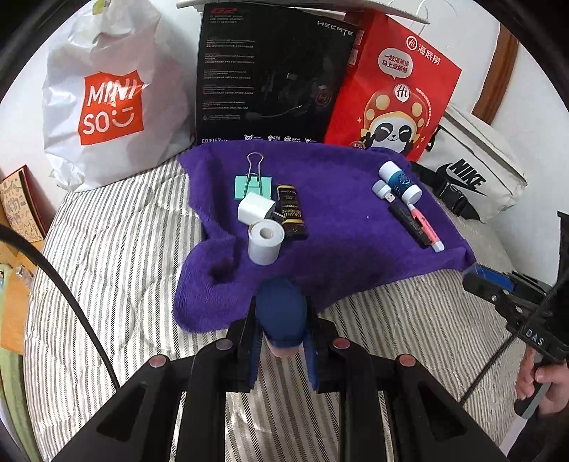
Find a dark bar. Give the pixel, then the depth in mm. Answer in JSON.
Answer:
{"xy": [292, 213], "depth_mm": 227}

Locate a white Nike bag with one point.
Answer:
[473, 174]

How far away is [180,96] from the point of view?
209mm

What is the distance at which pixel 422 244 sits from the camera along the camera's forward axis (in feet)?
0.815

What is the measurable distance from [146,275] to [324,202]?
216mm

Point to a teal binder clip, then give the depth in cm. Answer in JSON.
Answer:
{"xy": [252, 181], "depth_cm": 23.6}

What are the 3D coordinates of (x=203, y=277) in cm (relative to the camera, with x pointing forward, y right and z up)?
(14.3, -5.4, -2.1)

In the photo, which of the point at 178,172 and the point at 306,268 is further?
the point at 178,172

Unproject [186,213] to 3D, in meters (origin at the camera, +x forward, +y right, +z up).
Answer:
(0.224, -0.105, 0.037)

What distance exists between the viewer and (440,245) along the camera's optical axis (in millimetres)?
246

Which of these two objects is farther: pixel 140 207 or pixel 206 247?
pixel 140 207

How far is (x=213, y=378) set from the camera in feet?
0.188

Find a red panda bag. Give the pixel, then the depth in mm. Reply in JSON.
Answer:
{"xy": [394, 96], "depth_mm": 256}

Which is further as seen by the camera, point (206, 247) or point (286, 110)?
point (286, 110)

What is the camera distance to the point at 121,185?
23.2 centimetres

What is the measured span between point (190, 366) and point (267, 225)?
135 mm

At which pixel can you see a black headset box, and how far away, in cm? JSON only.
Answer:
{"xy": [270, 78], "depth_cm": 23.1}

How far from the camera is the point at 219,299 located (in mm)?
142

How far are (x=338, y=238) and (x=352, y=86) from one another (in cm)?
23.1

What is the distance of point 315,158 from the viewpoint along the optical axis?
0.974 ft

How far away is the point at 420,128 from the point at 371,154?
14.1 cm

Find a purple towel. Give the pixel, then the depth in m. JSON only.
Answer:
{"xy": [337, 227], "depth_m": 0.241}

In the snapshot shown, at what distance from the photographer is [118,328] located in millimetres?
140
